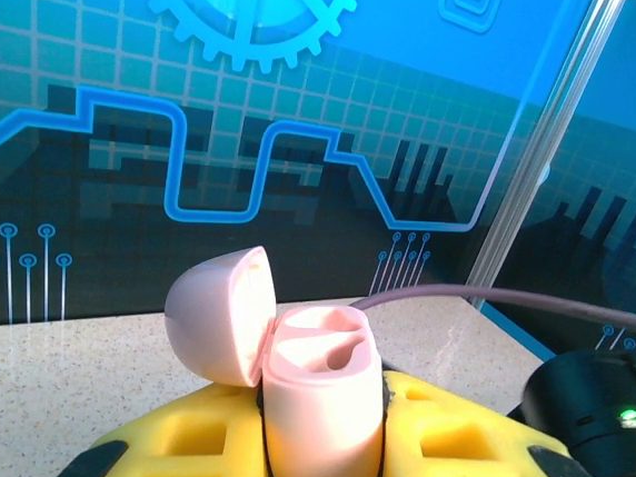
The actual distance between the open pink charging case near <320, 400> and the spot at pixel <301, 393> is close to 0.3 cm.
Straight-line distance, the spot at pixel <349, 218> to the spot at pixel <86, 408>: 44.8 cm.
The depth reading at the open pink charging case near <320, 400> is 6.4 cm.
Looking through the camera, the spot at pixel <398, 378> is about 8.3 cm away.
